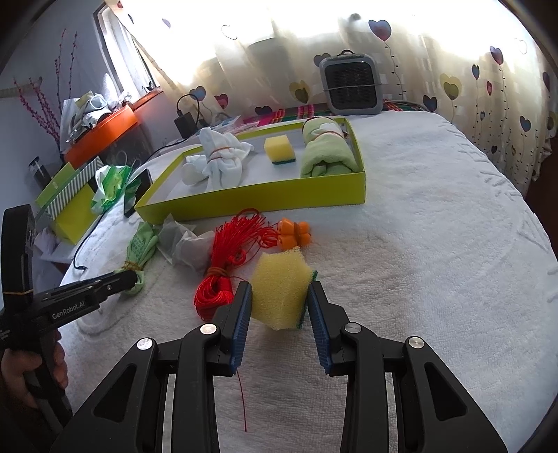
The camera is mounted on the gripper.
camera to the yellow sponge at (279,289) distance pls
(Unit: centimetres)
11.0 centimeters
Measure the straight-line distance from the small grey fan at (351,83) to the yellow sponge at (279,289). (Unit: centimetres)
40.6 centimeters
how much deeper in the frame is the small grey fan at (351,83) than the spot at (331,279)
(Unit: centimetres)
17.8 centimeters
